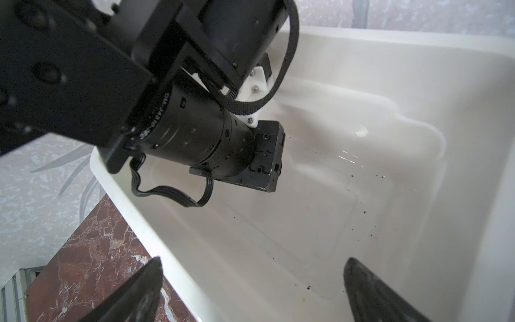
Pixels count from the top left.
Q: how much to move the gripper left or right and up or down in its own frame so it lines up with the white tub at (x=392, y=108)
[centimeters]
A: Right by 14.2 cm and up by 5.2 cm
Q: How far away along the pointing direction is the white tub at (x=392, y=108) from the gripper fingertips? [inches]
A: Roughly 4.7 in
